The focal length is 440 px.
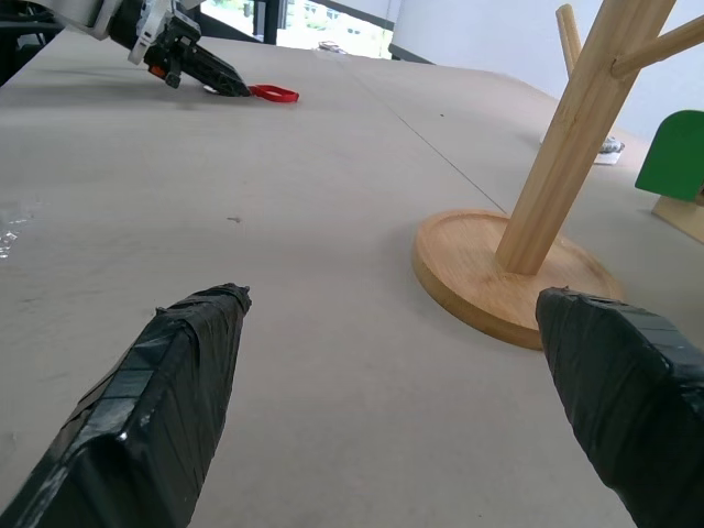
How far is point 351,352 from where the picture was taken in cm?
19.6

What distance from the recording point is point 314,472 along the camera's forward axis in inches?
5.74

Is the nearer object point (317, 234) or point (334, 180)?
point (317, 234)

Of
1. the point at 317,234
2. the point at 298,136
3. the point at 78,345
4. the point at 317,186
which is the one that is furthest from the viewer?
the point at 298,136

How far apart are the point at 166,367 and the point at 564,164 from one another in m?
0.209

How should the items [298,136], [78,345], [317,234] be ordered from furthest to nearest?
[298,136], [317,234], [78,345]

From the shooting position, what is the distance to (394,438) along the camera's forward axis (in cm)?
16.3

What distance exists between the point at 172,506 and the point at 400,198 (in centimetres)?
29.0

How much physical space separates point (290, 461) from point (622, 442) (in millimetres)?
107

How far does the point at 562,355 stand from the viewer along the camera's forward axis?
0.294ft

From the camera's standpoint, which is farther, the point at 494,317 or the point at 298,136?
the point at 298,136

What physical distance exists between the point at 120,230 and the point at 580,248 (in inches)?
11.33

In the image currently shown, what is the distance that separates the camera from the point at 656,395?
6.3cm

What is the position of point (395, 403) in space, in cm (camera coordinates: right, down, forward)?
(2.0, 5.7, 17.6)

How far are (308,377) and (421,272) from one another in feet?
0.318

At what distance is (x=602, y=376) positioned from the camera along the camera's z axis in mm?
75

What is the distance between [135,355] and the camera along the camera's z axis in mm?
66

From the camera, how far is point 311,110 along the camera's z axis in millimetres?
474

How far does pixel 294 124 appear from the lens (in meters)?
0.429

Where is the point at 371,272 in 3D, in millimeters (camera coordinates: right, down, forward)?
(15, 5, 250)

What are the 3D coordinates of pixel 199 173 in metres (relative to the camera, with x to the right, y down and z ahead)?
(-0.105, -0.065, 0.313)

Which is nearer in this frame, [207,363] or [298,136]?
[207,363]

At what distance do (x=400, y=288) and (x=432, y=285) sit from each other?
1.8cm
